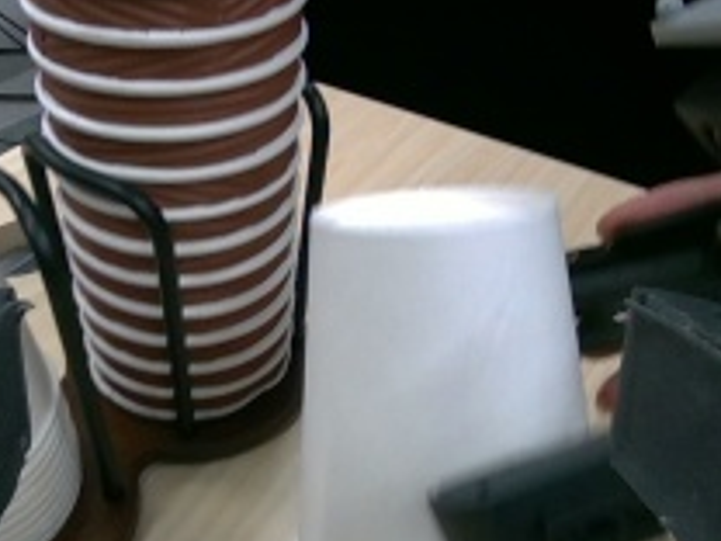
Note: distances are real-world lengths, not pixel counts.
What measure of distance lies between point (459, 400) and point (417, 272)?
0.03 meters

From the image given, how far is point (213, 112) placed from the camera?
21.2 cm

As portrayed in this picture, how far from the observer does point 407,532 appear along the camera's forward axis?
0.509 ft

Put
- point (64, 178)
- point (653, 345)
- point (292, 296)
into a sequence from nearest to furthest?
point (653, 345), point (64, 178), point (292, 296)

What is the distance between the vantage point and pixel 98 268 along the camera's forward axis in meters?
0.25

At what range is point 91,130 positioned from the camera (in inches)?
8.32

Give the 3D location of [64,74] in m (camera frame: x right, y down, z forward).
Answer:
(-0.084, -0.056, 0.205)

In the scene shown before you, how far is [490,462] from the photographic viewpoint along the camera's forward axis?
0.15m

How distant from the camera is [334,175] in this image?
1.495ft

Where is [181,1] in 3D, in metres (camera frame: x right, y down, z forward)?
(-0.047, -0.070, 0.191)

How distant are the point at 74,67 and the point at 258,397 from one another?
0.501ft

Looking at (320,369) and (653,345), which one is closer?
(653,345)

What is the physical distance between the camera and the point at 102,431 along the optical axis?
9.41 inches

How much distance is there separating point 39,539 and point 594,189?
1.169 ft

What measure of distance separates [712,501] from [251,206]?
0.576ft

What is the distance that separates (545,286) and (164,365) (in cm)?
15.9

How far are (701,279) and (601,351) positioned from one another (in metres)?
0.03

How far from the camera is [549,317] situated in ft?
0.52

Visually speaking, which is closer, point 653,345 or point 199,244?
point 653,345

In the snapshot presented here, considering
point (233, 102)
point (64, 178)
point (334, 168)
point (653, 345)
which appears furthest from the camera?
point (334, 168)

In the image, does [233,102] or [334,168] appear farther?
[334,168]

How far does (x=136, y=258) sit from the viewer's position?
24.0 cm

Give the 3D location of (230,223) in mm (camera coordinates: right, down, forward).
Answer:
(-42, -15, 239)
